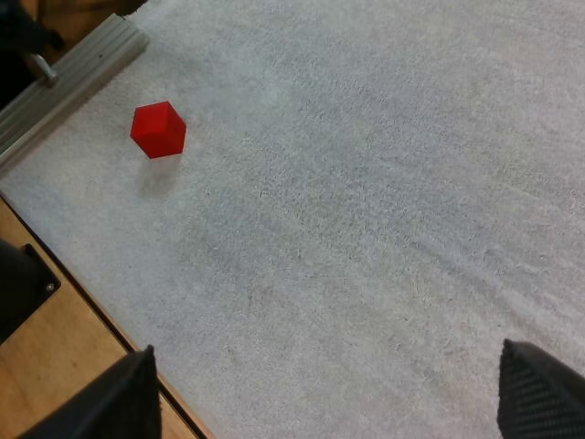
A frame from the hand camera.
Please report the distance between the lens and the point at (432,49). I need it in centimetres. 55.6 cm.
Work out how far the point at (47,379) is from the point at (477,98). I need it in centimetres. 46.8 cm.
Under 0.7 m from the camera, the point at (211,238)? Yep.
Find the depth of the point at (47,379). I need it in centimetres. 51.2 cm.
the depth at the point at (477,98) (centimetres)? 51.0 cm.
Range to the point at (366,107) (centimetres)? 54.5 cm.
